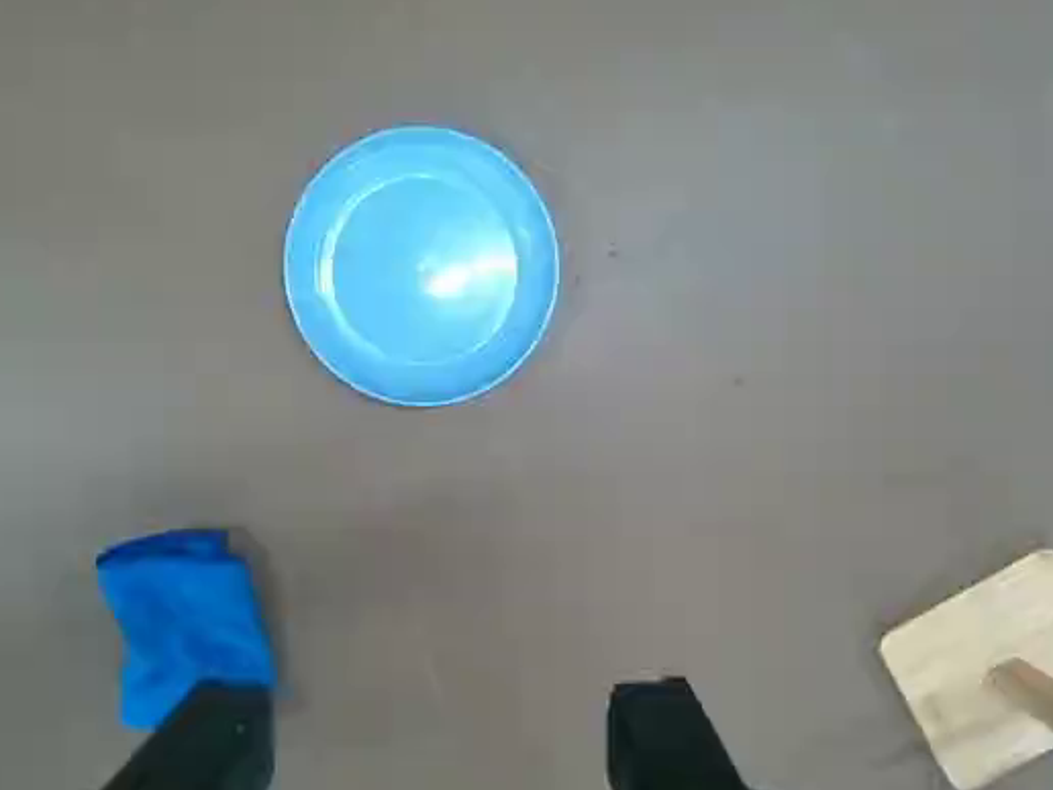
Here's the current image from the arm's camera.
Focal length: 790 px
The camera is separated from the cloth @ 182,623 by 59.4 cm.
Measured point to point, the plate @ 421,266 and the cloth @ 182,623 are 32.3 cm apart.
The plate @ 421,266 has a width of 19.9 cm.
